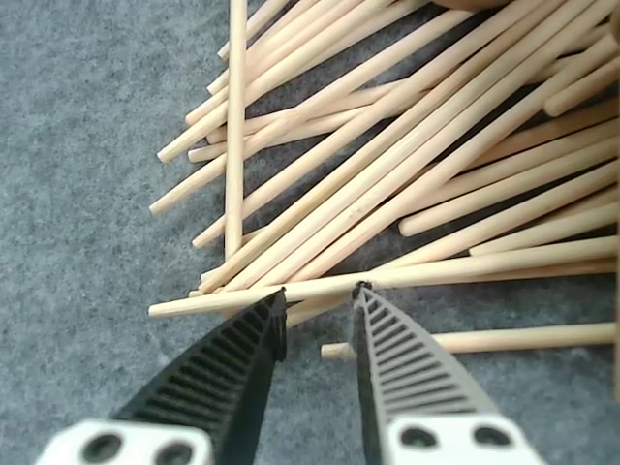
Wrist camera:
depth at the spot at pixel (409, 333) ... 10.0cm
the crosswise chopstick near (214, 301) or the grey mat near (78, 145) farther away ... the grey mat
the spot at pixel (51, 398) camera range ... 15.5cm
